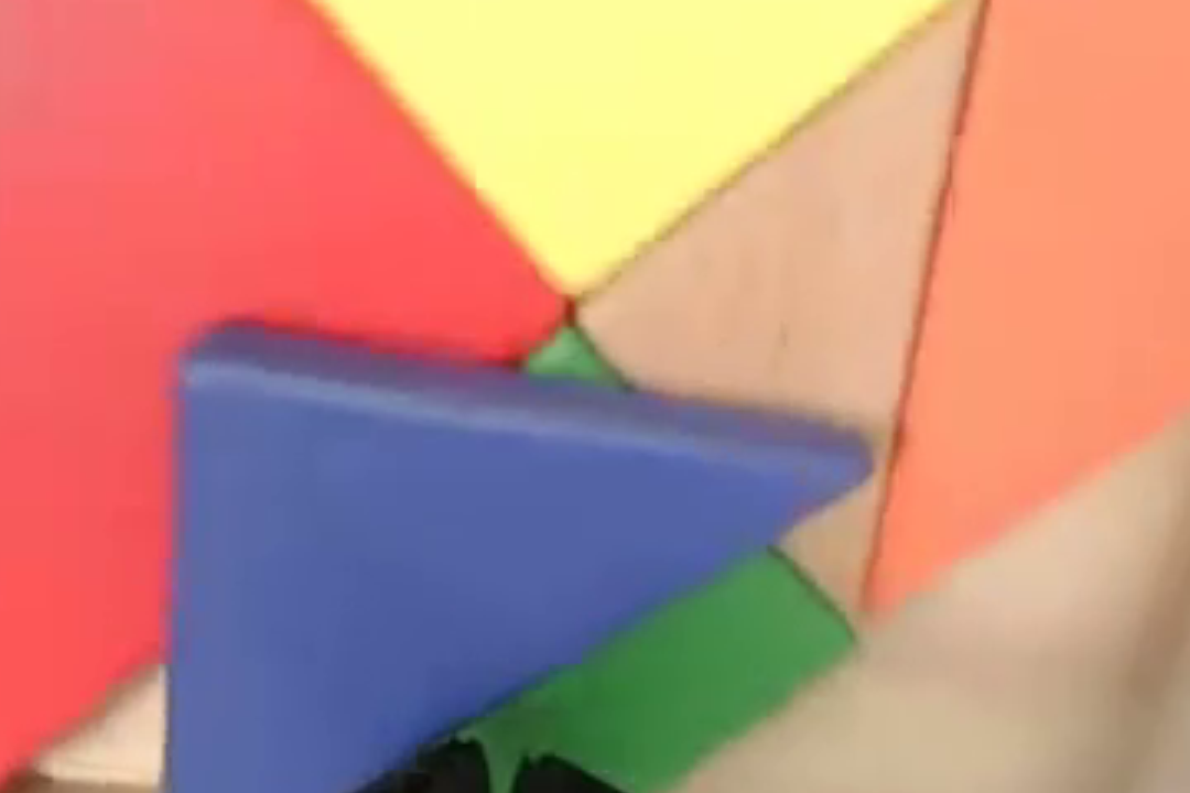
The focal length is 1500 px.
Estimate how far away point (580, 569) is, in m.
0.119
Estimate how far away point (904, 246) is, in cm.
11.3
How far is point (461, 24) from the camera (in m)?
0.104
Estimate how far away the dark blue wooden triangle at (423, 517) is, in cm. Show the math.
Actual span ≈ 3.4 cm
Opposite edges: (318, 338), (524, 688)
Span in pixels = √((524 - 318)² + (688 - 338)²) = 406 px
Depth = focal length × actual span / span in pixels = 1500 × 3.4 / 406 = 12.6 cm
